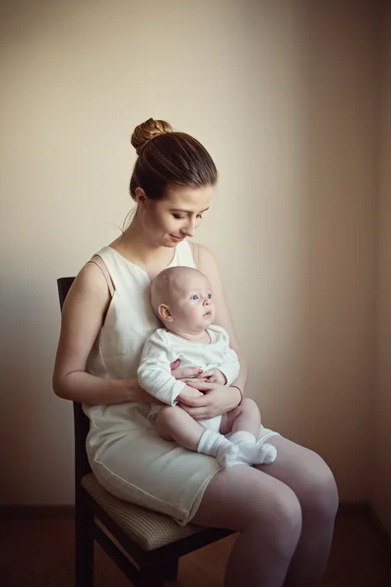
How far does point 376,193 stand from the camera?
83.8 inches

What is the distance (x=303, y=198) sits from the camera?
6.96 ft

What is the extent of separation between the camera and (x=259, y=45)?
2058 mm

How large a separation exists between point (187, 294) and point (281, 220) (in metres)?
0.83

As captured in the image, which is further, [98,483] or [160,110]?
[160,110]

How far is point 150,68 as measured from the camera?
6.75 feet

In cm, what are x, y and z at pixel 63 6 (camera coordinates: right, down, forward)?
(-47, -103, 203)

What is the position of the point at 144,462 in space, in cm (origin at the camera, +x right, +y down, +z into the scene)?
(-12, 39, 132)

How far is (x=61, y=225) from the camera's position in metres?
2.12

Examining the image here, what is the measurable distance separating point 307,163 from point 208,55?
1.75 feet

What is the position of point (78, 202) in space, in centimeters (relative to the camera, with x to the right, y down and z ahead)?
(-44, -34, 211)

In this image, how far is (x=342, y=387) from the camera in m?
2.24

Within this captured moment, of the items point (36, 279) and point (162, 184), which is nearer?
point (162, 184)

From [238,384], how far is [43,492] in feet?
3.81

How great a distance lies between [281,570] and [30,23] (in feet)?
6.32

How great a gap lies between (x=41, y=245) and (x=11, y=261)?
132mm

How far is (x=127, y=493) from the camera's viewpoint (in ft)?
4.37

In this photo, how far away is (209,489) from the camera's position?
48.9 inches

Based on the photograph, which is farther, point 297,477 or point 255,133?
point 255,133

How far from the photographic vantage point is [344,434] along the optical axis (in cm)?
227

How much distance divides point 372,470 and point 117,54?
1.89 meters
